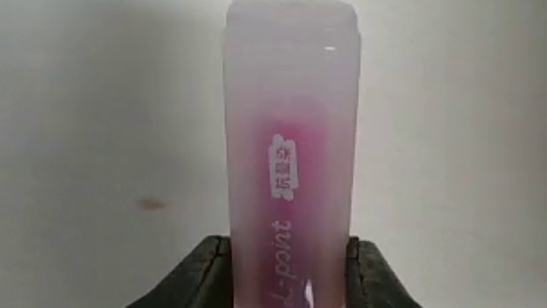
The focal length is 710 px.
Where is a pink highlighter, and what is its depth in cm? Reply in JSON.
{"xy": [290, 48], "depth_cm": 12.1}
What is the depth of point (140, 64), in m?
0.210
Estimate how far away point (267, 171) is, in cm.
13.2
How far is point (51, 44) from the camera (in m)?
0.203
